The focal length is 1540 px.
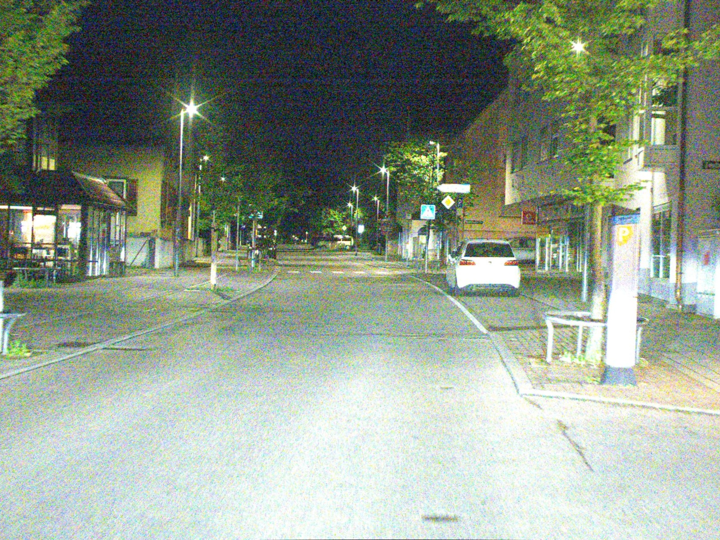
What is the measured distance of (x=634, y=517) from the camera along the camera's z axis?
346 inches

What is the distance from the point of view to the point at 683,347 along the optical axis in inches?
857

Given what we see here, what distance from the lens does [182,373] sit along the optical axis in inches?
696

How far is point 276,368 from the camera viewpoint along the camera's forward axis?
61.1 ft

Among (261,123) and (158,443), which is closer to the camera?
(158,443)

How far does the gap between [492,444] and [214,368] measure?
6983 mm

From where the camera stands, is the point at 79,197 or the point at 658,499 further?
the point at 79,197

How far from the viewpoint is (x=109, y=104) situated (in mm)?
64519

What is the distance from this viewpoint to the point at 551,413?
14085mm

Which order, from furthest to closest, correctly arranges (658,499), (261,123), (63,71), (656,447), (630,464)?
(261,123)
(63,71)
(656,447)
(630,464)
(658,499)

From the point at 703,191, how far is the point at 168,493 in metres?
22.8

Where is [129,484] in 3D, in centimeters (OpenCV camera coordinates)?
(-147, 136, 986)

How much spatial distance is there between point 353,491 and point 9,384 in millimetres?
7529

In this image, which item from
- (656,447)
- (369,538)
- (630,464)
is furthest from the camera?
(656,447)

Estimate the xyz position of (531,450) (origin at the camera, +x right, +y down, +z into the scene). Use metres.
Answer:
(1.29, 1.35, 11.61)

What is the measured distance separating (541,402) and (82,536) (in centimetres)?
747

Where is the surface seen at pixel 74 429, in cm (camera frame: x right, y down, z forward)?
(-233, 129, 1260)

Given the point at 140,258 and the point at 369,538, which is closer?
the point at 369,538

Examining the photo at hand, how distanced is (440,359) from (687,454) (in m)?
8.44

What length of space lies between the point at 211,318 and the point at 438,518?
2094 centimetres

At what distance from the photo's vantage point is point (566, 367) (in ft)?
59.7

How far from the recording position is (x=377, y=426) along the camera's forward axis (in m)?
13.1

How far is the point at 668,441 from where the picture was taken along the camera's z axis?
12186 millimetres
